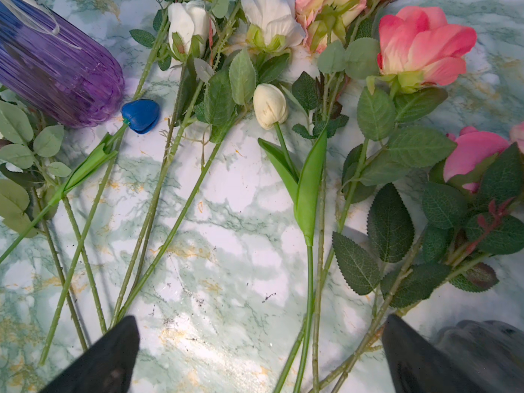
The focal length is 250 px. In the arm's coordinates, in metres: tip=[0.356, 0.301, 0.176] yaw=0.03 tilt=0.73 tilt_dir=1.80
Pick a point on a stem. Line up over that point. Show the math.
Stem: at (66, 203)
Spot straight below the gripper: (284, 284)
Error right in the picture ~ -0.254 m
Error up in the picture ~ 0.081 m
Picture right, in the arm's axes = (cos(yaw), sin(yaw)) = (cos(0.03), sin(0.03)) = (1.000, 0.030)
Picture up, in the arm's axes = (-sin(yaw), cos(yaw)) = (-0.030, 1.000)
Move = error right * picture right + error up * picture up = -0.254 * (1.000, 0.030) + 0.081 * (-0.030, 1.000) = (-0.256, 0.073) m
Target = tip + move = (0.356, 0.301) + (-0.256, 0.073) = (0.100, 0.374) m
Length of the move = sqrt((-0.256)**2 + 0.073**2) = 0.266 m
Already lined up (within 0.02 m)? 0.266 >= 0.02, so no
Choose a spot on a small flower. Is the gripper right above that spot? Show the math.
Small flower: at (268, 97)
Spot straight below the gripper: (284, 284)
Error right in the picture ~ -0.009 m
Error up in the picture ~ 0.174 m
Picture right, in the arm's axes = (cos(yaw), sin(yaw)) = (cos(0.03), sin(0.03)) = (1.000, 0.030)
Picture up, in the arm's axes = (-sin(yaw), cos(yaw)) = (-0.030, 1.000)
Move = error right * picture right + error up * picture up = -0.009 * (1.000, 0.030) + 0.174 * (-0.030, 1.000) = (-0.014, 0.174) m
Target = tip + move = (0.356, 0.301) + (-0.014, 0.174) = (0.342, 0.475) m
Length of the move = sqrt((-0.014)**2 + 0.174**2) = 0.175 m
Lined up (within 0.02 m)? 0.175 >= 0.02, so no
